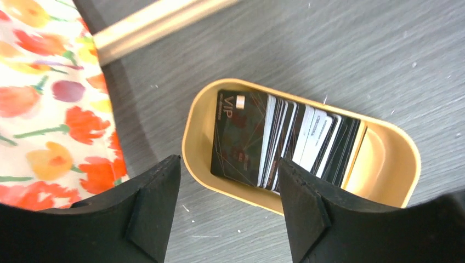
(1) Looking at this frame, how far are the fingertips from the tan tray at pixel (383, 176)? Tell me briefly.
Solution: 157 millimetres from the fingertips.
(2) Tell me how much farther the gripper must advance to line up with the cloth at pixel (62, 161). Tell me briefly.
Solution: Around 17 millimetres forward.
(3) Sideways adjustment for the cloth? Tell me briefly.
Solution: Something like 128 millimetres left.
